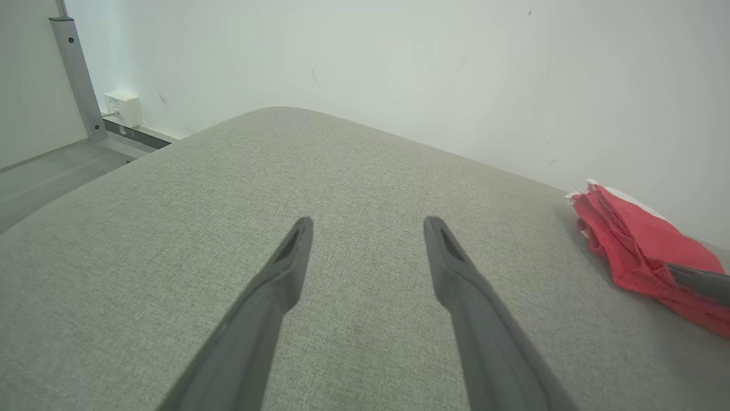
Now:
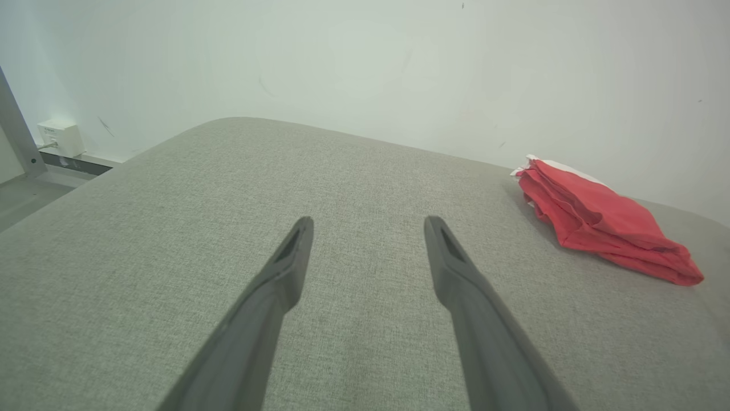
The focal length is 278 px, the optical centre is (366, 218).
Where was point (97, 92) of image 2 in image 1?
[160, 69]
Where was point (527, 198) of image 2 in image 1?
[581, 226]
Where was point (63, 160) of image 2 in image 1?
[122, 129]
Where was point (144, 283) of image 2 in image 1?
[189, 265]
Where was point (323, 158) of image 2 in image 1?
[369, 158]
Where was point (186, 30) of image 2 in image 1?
[249, 16]
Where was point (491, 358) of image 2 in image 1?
on the gripper
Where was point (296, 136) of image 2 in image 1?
[344, 132]
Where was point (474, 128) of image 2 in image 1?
[527, 142]
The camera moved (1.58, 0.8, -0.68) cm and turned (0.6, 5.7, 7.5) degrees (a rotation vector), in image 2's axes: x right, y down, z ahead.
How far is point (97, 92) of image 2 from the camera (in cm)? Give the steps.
In image 1: (160, 69)
Lens distortion: too large to triangulate
Depth by eye ~ 68.6 cm
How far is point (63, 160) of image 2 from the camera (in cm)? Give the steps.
In image 1: (122, 129)
Lens distortion: too large to triangulate
Depth by eye ~ 76.7 cm
